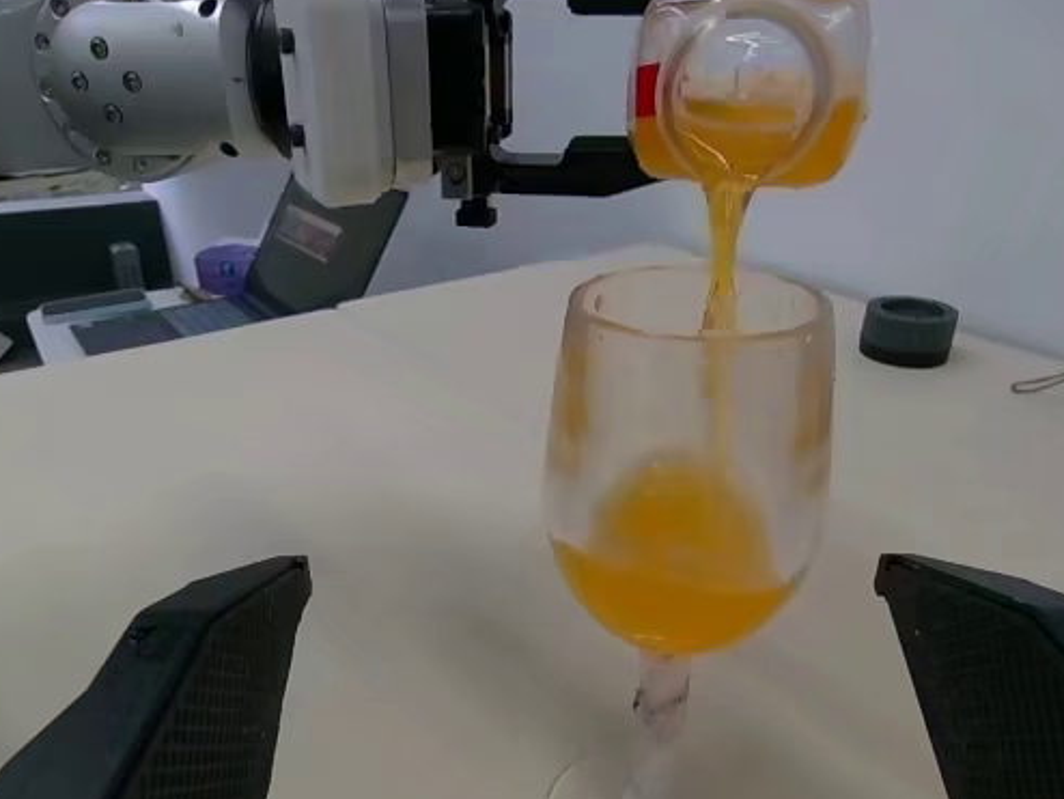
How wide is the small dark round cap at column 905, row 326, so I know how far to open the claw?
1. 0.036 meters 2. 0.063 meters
2
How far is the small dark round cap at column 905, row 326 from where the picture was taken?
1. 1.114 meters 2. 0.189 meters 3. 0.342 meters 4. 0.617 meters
4
